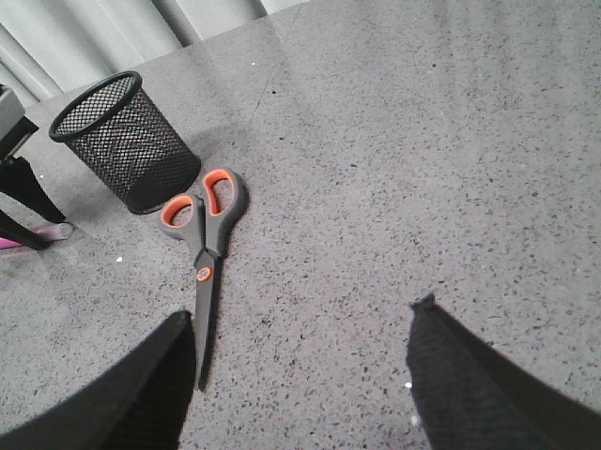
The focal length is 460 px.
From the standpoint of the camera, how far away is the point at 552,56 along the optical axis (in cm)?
32.9

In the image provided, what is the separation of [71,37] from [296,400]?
749 mm

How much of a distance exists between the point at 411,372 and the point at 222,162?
347 millimetres

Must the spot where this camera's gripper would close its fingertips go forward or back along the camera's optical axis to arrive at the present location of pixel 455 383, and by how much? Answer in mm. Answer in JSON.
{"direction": "back", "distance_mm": 32}

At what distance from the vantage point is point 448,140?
12.50 inches

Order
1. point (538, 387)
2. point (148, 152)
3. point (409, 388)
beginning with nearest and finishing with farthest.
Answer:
point (538, 387), point (409, 388), point (148, 152)

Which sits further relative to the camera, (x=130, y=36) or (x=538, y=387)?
(x=130, y=36)

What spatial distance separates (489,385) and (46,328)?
38.2 centimetres

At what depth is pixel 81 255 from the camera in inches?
16.69

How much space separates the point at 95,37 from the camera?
765 mm

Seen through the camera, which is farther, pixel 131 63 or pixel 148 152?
pixel 131 63

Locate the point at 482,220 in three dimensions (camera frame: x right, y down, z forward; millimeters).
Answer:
(100, 3, 260)

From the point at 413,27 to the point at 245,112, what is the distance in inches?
7.34

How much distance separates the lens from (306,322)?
26.4cm

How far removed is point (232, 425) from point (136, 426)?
181 mm

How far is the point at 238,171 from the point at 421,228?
0.192 metres

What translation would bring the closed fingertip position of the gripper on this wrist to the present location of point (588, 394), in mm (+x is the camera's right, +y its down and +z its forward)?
(111, 38, 64)

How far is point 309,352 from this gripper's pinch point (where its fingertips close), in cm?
13.9

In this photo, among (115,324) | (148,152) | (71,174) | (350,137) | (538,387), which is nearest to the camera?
(538,387)

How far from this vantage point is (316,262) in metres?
0.293

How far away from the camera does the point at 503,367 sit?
3.22 inches

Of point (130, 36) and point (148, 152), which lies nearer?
point (148, 152)

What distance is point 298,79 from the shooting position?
48.2 cm

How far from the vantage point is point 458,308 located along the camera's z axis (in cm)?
23.0

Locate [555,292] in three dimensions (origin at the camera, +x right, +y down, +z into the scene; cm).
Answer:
(11.6, 3.6, 21.4)

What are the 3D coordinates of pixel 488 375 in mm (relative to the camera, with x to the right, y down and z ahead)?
(31, 27, 79)

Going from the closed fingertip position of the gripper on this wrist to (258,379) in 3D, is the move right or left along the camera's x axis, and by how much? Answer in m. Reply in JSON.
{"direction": "left", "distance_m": 0.025}
